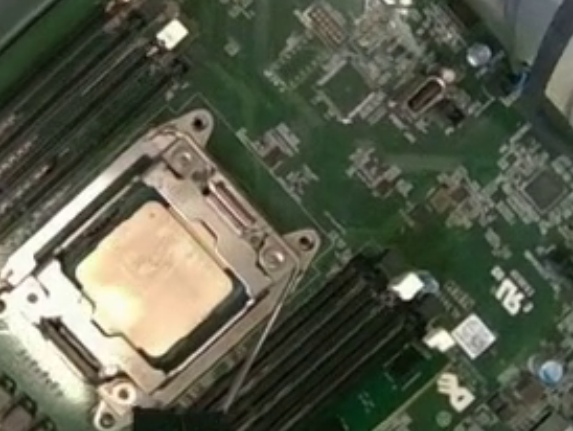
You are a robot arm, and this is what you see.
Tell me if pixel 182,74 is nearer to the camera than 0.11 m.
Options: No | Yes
No
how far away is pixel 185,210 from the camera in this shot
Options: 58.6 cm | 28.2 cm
28.2 cm
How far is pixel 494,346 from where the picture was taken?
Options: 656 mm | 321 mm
321 mm
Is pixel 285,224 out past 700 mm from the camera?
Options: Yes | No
No
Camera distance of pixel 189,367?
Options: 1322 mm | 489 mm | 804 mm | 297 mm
297 mm
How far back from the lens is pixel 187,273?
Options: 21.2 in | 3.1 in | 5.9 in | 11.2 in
11.2 in
